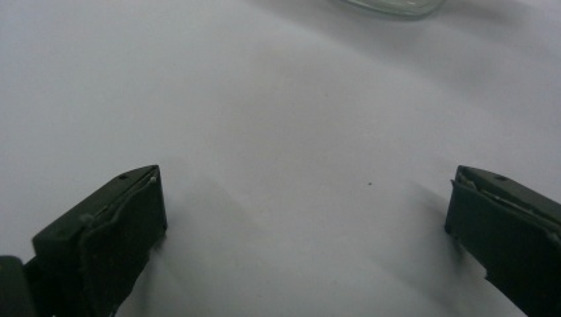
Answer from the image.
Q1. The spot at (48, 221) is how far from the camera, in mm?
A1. 96 millimetres

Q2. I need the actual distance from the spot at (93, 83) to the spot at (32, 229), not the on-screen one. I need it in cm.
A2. 6.3 centimetres

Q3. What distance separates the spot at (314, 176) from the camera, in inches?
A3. 4.1 inches

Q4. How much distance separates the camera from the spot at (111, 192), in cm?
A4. 6.7 centimetres

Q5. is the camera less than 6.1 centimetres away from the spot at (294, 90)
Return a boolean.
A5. false

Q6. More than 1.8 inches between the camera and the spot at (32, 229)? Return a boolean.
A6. true

